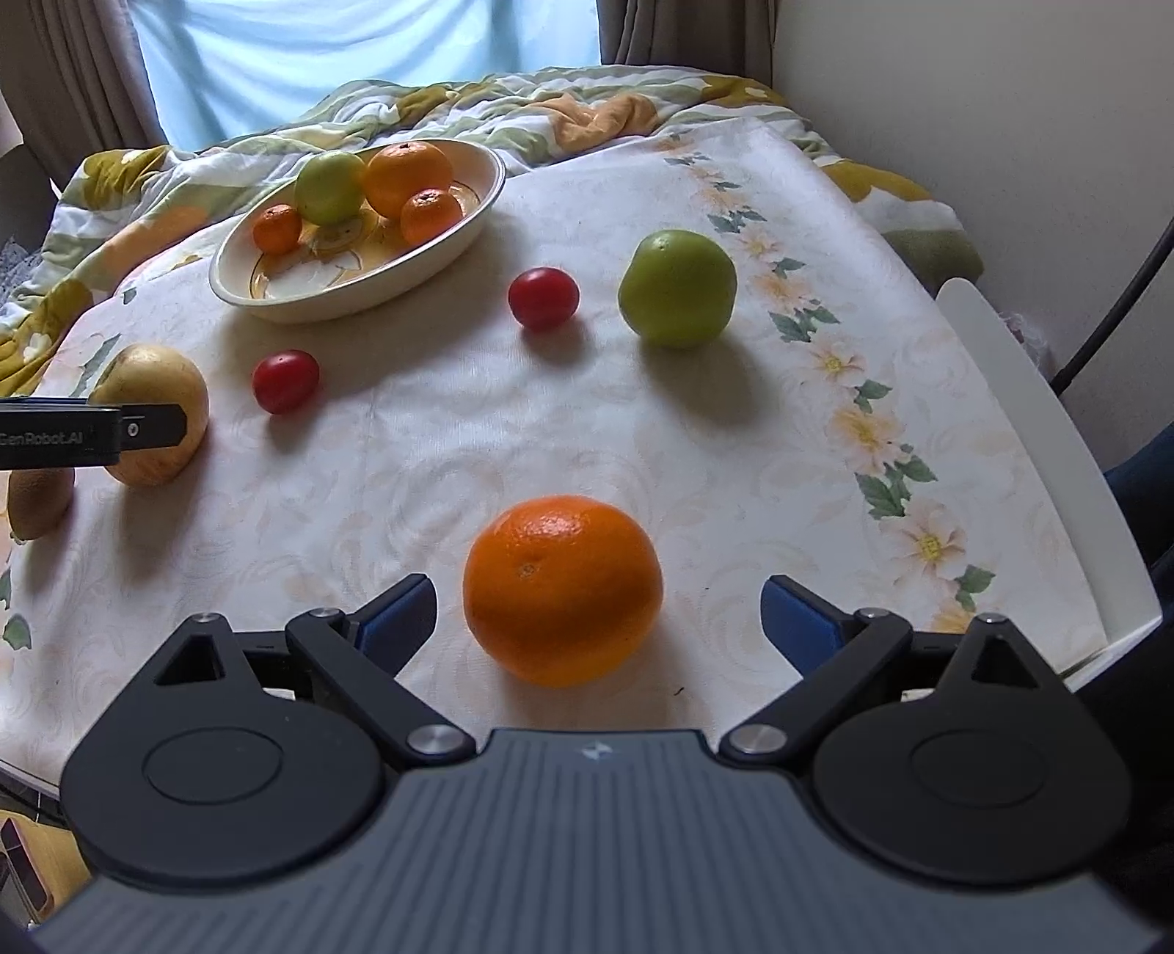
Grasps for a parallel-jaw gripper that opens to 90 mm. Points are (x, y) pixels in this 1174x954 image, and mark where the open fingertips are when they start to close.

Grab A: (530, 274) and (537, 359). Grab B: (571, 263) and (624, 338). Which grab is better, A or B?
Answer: A

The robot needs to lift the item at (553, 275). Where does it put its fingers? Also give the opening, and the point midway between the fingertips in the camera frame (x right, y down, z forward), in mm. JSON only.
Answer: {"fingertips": [[494, 288], [582, 352]], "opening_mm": 66, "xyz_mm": [-28, -63, 247]}

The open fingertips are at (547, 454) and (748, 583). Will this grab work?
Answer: No

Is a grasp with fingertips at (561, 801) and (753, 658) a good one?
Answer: No

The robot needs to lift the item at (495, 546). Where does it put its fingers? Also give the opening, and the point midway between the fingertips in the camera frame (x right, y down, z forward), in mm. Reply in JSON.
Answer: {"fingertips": [[440, 637], [682, 570]], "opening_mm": 77, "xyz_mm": [-10, 46, 160]}

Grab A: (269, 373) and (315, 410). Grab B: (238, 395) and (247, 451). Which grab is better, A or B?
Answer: A

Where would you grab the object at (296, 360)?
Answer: [[237, 420], [348, 355]]

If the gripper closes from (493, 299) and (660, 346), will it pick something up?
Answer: No

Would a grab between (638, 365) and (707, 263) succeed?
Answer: Yes

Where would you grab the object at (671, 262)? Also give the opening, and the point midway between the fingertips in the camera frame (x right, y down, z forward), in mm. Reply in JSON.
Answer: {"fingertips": [[580, 295], [773, 324]], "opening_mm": 86, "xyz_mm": [35, -63, 230]}

